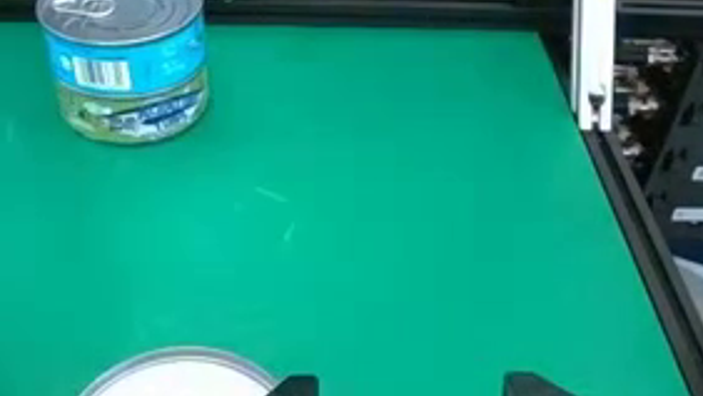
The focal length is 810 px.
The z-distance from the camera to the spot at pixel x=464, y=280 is 0.384 meters.
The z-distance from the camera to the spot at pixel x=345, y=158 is 0.445 meters.
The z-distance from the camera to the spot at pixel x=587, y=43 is 0.484 meters.
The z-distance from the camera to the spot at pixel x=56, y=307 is 0.354 meters.
